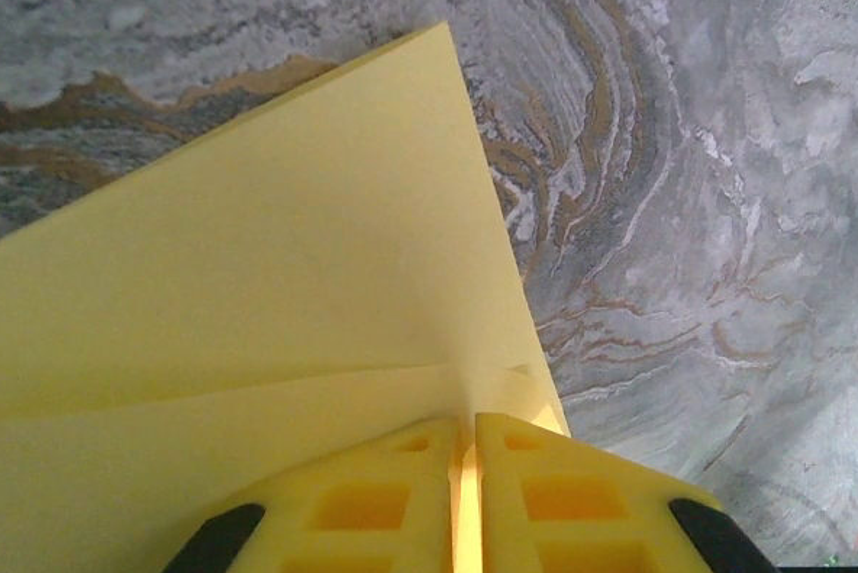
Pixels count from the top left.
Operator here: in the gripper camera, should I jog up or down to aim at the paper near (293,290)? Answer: Up
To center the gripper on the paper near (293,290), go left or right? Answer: Left
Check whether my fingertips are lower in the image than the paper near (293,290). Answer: Yes
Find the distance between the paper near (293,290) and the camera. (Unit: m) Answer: 0.069 meters
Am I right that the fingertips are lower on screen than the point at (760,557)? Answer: No
